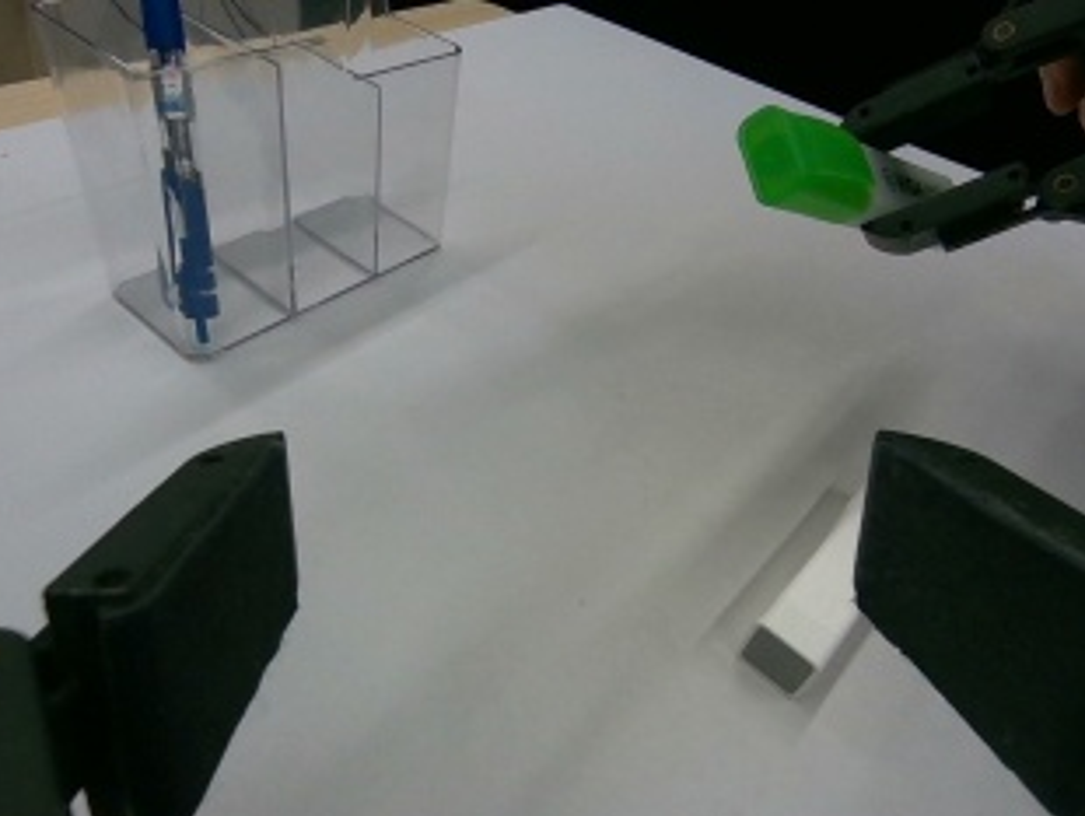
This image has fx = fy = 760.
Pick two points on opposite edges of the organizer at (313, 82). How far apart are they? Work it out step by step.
True size ≈ 13.2 cm
Edges: (82, 180), (446, 180)
Size in the image = 446 - 82 = 364 px
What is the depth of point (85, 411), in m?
0.243
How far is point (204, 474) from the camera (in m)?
0.083
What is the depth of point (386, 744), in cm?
18.3
